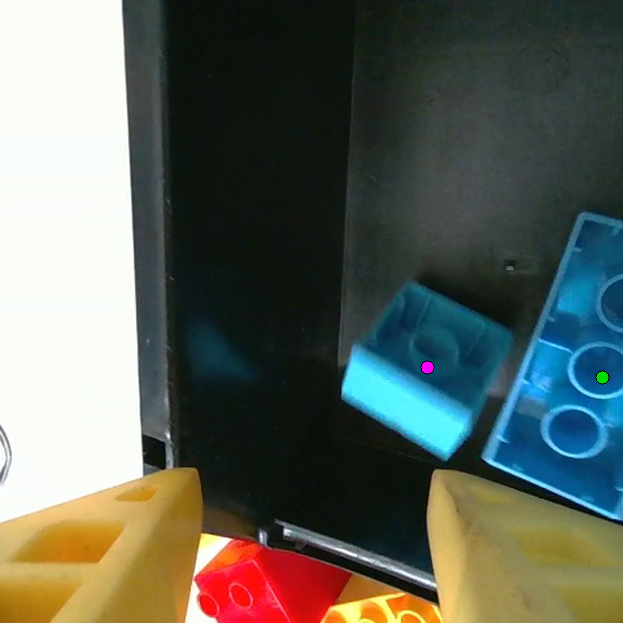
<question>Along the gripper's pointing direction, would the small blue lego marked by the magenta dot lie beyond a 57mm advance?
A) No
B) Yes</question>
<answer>A</answer>
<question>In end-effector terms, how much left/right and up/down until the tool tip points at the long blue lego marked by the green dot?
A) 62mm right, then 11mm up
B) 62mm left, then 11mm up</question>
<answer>A</answer>
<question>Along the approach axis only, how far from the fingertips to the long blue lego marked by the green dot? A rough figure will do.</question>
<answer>22mm</answer>
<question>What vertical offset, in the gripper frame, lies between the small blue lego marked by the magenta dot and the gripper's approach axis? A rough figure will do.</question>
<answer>4mm up</answer>
